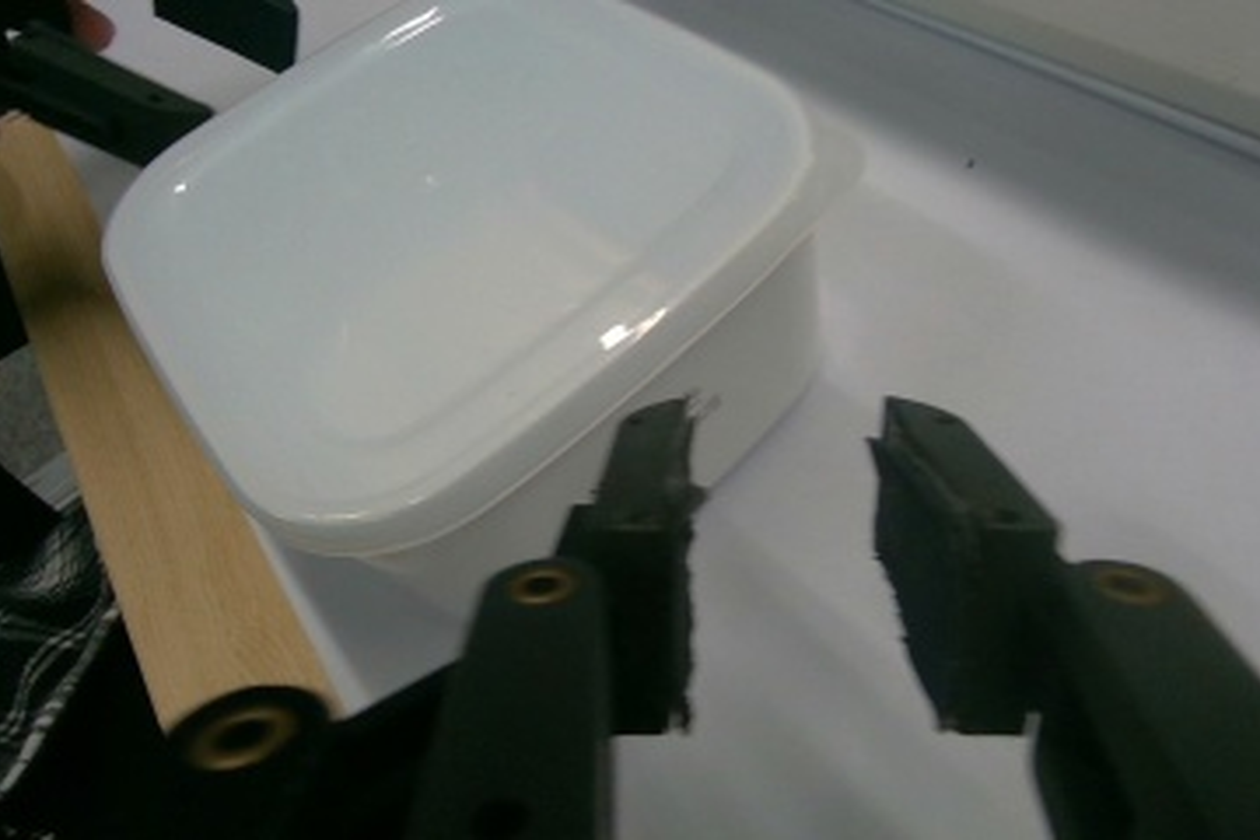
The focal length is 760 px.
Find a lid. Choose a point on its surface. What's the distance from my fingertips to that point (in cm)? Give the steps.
Where the fingertips would meet: at (779, 463), depth ≈ 11.2 cm
Lid: at (449, 236), depth ≈ 13.5 cm
Ahead = object depth − fingertip depth = 13.5 − 11.2 = 2.3 cm
Right of the fingertips ≈ -5.7 cm
Down from the fingertips ≈ -3.9 cm
Total distance = √(ahead² + right² + down²) = √(2.3² + (-5.7)² + (-3.9)²) = 7.3 cm
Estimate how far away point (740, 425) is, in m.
0.16
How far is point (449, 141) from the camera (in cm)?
14.9
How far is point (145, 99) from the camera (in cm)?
18.2
